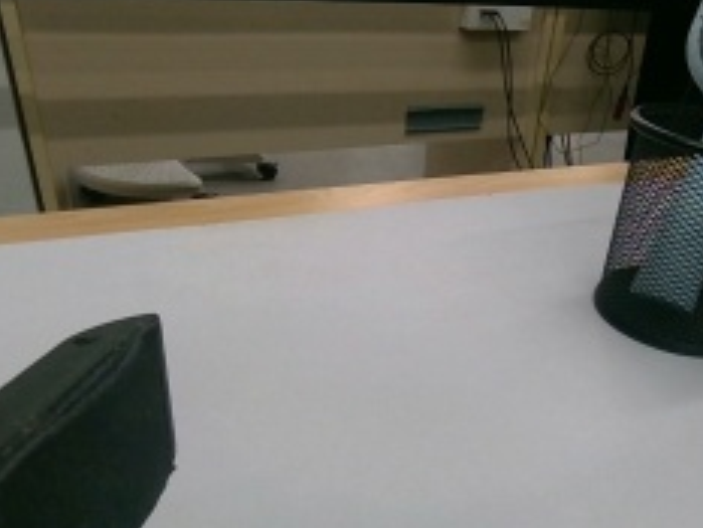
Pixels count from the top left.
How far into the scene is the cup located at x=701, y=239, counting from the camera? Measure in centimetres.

27.2 cm

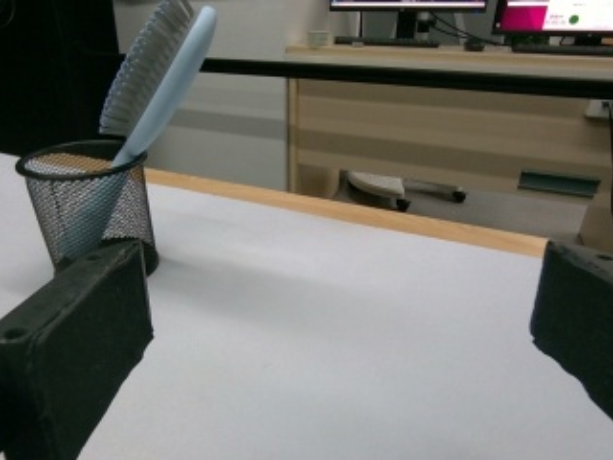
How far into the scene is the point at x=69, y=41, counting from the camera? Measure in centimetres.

137.3 cm

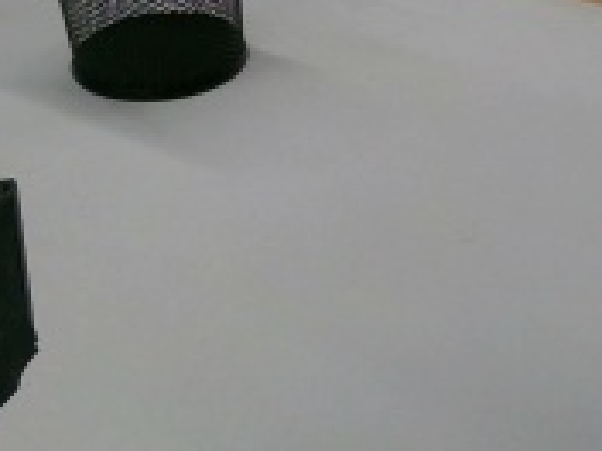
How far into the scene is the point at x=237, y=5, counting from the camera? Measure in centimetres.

32.6 cm

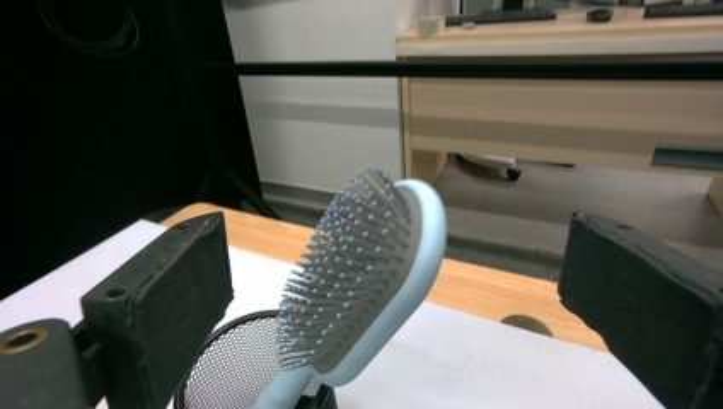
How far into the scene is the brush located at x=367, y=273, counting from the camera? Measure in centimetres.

15.3 cm

